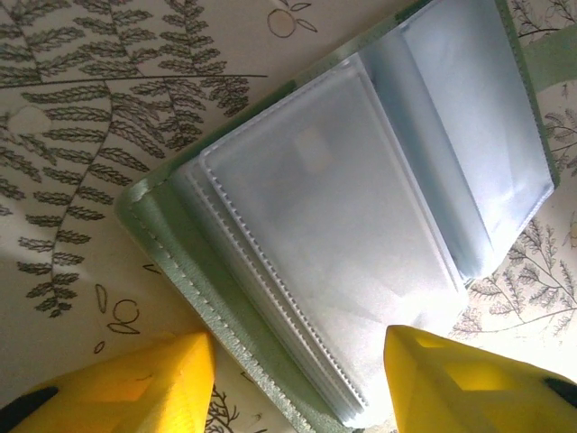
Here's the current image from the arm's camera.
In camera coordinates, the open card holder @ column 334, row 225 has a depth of 9.8 centimetres.
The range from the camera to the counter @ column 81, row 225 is 7.9 centimetres.
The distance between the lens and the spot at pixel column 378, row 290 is 10.6 centimetres.
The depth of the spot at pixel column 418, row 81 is 11.0 centimetres.
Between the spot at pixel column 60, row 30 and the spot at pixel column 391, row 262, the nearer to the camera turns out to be the spot at pixel column 60, row 30.
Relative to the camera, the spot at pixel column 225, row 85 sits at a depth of 9.3 centimetres.
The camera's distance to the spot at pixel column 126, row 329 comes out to 8.5 centimetres.
